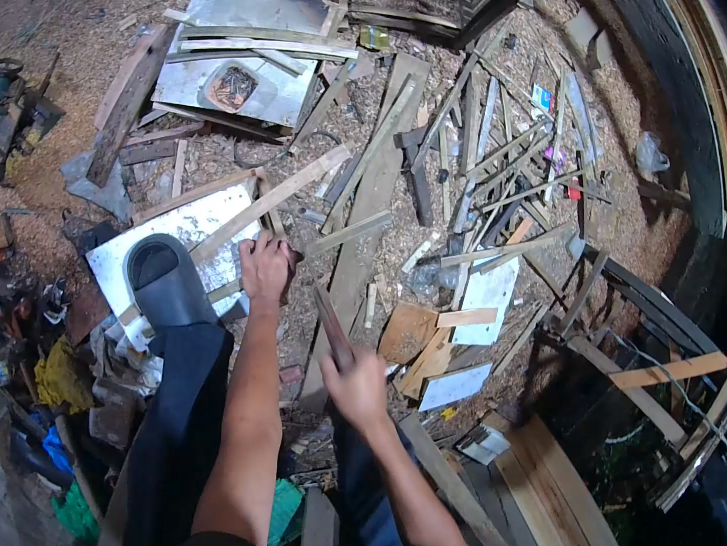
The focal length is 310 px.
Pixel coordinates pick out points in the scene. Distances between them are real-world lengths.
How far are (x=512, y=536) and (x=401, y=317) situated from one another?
136.5 centimetres

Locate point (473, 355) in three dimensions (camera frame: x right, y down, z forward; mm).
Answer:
(451, 325, 1162)

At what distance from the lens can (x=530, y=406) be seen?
4.454 ft

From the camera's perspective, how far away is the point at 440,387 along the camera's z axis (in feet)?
3.625

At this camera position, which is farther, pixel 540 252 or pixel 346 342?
pixel 540 252

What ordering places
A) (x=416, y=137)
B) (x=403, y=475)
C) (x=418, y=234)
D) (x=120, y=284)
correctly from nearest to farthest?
(x=403, y=475) → (x=120, y=284) → (x=416, y=137) → (x=418, y=234)

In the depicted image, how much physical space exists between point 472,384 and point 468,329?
1.097ft

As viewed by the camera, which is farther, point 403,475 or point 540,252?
point 540,252

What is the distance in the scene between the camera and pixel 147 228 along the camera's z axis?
424 millimetres

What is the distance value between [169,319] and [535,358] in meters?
1.448

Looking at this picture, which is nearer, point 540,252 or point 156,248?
point 156,248

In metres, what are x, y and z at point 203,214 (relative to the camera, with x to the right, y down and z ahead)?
(-0.256, -0.097, 0.446)

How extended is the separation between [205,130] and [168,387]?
2.063ft

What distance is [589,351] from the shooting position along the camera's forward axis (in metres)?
0.851

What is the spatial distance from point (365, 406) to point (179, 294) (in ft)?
1.018

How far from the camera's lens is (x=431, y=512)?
276 millimetres

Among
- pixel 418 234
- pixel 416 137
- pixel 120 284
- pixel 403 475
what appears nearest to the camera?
pixel 403 475

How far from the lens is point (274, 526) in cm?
106.6

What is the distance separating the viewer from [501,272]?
95.1 cm

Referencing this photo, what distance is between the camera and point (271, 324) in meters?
0.425

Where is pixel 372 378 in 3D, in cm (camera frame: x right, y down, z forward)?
(1.3, 12.6, 35.6)

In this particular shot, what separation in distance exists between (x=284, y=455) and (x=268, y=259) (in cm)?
103.6

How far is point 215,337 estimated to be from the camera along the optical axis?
1.329 ft
